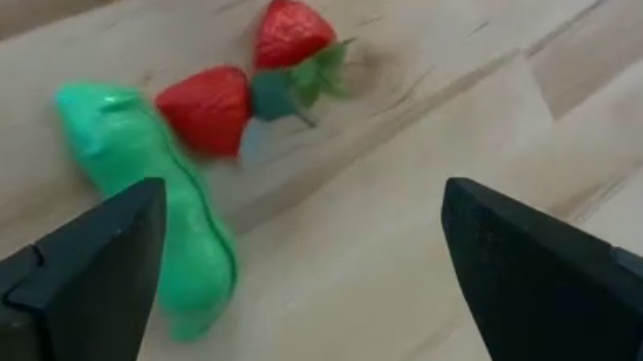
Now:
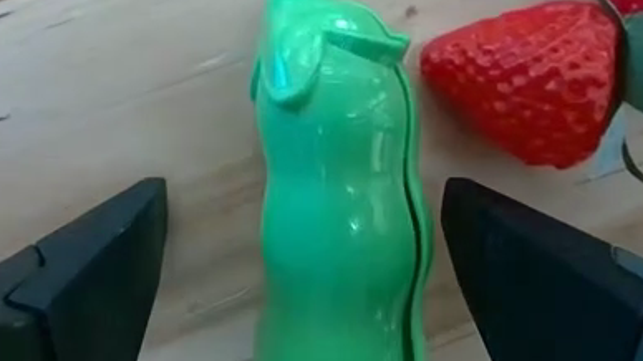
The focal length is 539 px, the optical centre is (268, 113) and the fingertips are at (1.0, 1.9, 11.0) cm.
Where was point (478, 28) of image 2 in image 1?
[180, 85]
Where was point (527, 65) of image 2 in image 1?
[201, 102]
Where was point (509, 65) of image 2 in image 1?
[193, 103]
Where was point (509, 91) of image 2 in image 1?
[195, 116]
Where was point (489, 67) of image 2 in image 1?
[185, 104]
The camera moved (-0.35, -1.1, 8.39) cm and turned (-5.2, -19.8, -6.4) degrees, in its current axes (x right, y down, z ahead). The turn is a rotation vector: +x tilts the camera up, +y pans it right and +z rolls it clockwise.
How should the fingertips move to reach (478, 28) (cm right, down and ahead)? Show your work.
Same point in image 1: (180, 85)
Lens distortion: small
With the camera's turn undone = (180, 85) rotated by (5.2, 19.8, 6.4) degrees = (375, 36)
Parallax in x = 375 - 478 = -103 px
Pixels from centre = 375 - 268 = 107 px
Depth = (focal length * move right - pixels from centre * move ahead) / parallax = (539 * (-0.35) - 107 * 8.39) / (-103) = (-188.65 - 897.73) / (-103) = -1086.38 / (-103) = 10.5 cm
Right of the camera = (x - centre x) * depth / focal length = (478 - 268) * 10.5 / 539 = 4.1 cm
Down from the camera = (y - centre y) * depth / focal length = (28 - 113) * 10.5 / 539 = -1.7 cm
Offset = (right, down, depth) - fingertips = (4.1, -1.7, 10.5) - (1.0, 1.9, 11.0) = (3.1, -3.6, -0.5) cm
Between the fingers? no
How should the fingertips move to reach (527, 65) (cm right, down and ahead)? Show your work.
Same point in image 1: (201, 102)
Lens distortion: small
With the camera's turn undone = (201, 102) rotated by (5.2, 19.8, 6.4) degrees = (394, 55)
Parallax in x = 394 - 527 = -133 px
Pixels from centre = 394 - 268 = 126 px
Depth = (focal length * move right - pixels from centre * move ahead) / parallax = (539 * (-0.35) - 126 * 8.39) / (-133) = (-188.65 - 1057.14) / (-133) = -1245.79 / (-133) = 9.4 cm
Right of the camera = (x - centre x) * depth / focal length = (527 - 268) * 9.4 / 539 = 4.5 cm
Down from the camera = (y - centre y) * depth / focal length = (65 - 113) * 9.4 / 539 = -0.8 cm
Offset = (right, down, depth) - fingertips = (4.5, -0.8, 9.4) - (1.0, 1.9, 11.0) = (3.5, -2.7, -1.6) cm
Between the fingers? no
